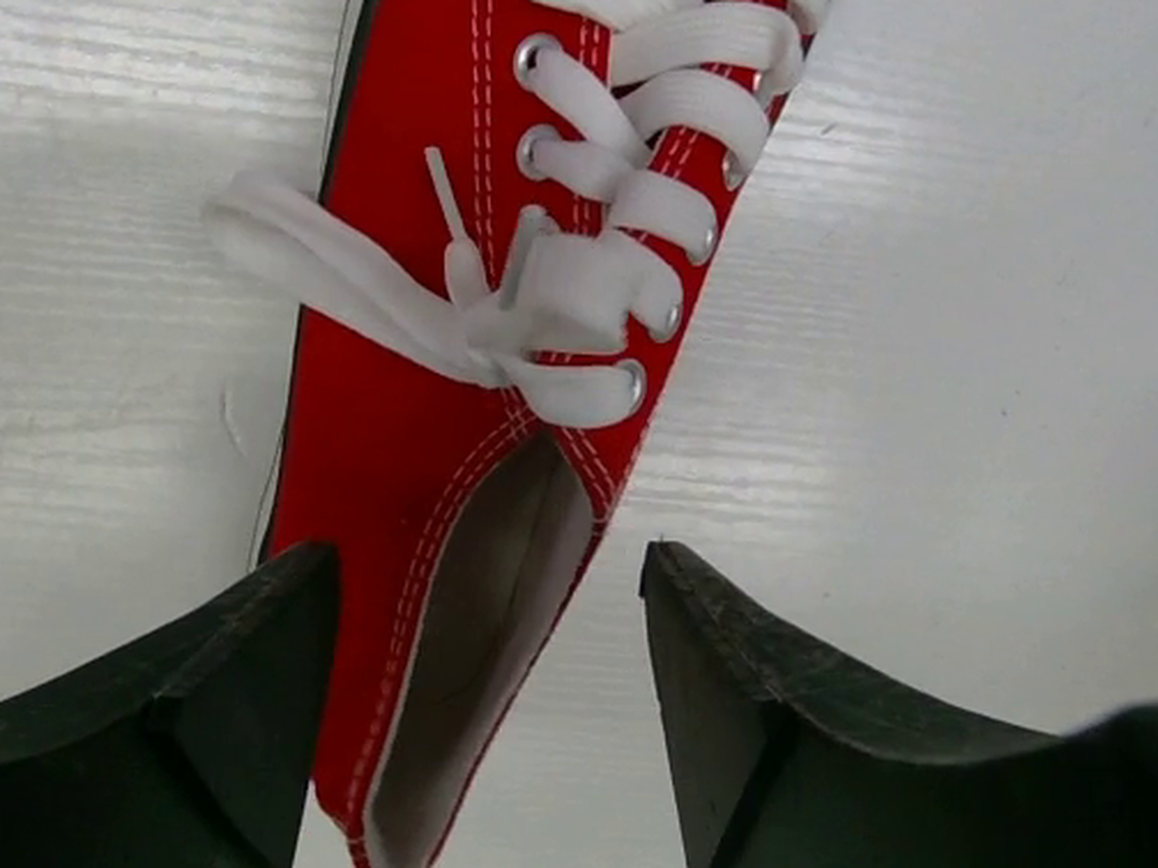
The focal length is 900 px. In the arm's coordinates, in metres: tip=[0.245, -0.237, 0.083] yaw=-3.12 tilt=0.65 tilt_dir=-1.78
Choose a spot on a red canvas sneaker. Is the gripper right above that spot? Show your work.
Red canvas sneaker: pixel (572, 67)
Going straight down, the gripper lands at: (474, 522)
Offset right in the picture ≈ 0.018 m
Offset up in the picture ≈ 0.080 m
Picture right, in the arm's axes = (cos(yaw), sin(yaw)) = (cos(-3.12), sin(-3.12)) = (-1.000, -0.022)
Picture up, in the arm's axes = (-sin(yaw), cos(yaw)) = (0.022, -1.000)
Move = offset right * picture right + offset up * picture up = 0.018 * (-1.000, -0.022) + 0.080 * (0.022, -1.000) = (-0.016, -0.080) m
New position = tip + move = (0.245, -0.237) + (-0.016, -0.080) = (0.229, -0.317) m
Length of the move = sqrt((-0.016)^2 + (-0.080)^2) = 0.082 m
Lined up (within 0.02 m)? 0.082 >= 0.02, so no
